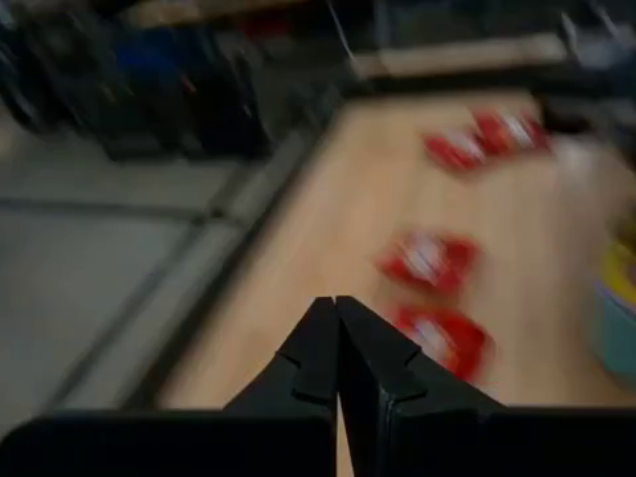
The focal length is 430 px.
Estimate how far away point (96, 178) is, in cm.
274.6
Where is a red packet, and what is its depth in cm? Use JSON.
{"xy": [452, 339], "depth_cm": 26.9}
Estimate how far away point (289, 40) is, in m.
2.919
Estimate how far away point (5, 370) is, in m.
1.580
